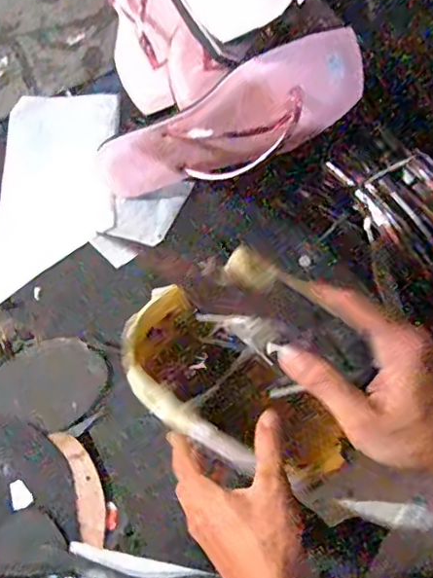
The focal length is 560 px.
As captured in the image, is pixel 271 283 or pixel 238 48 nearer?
pixel 271 283

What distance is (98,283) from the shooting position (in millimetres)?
560

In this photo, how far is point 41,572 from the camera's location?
18.17 inches

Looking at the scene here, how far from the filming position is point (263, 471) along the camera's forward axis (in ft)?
1.272

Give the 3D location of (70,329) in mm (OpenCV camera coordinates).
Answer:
(-147, 41, 548)

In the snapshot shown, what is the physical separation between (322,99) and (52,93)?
0.999ft

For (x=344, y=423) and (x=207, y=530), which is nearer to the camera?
(x=344, y=423)

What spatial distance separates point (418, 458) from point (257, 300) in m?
0.130

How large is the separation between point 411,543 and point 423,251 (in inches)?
10.10

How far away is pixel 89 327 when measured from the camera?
1.796 ft

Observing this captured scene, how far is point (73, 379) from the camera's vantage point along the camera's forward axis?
1.746ft

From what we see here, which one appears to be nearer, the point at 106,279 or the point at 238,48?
the point at 238,48

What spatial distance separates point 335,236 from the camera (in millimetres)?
562

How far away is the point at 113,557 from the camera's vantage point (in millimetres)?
474

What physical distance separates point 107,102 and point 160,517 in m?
0.436

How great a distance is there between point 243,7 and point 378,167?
186 millimetres

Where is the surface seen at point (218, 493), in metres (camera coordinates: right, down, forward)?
(0.001, 0.145, 0.385)

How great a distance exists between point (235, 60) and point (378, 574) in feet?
1.504

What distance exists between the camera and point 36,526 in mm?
479

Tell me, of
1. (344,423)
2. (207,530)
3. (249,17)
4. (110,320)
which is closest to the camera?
(344,423)

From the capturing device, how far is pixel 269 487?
38.0 cm

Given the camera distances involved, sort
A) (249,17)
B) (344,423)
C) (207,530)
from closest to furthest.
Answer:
1. (344,423)
2. (207,530)
3. (249,17)

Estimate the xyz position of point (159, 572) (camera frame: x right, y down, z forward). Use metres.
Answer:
(-0.050, 0.250, 0.470)
